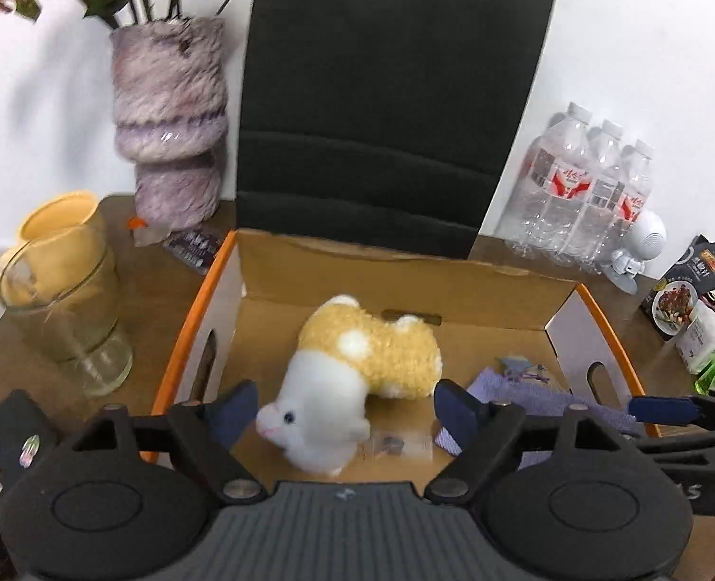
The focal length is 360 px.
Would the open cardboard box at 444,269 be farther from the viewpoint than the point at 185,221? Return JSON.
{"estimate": false}
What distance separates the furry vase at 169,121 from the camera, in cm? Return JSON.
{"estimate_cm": 28.1}
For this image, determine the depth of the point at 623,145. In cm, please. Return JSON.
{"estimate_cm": 37.7}
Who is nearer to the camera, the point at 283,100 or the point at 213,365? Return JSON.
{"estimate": "point at 213,365"}
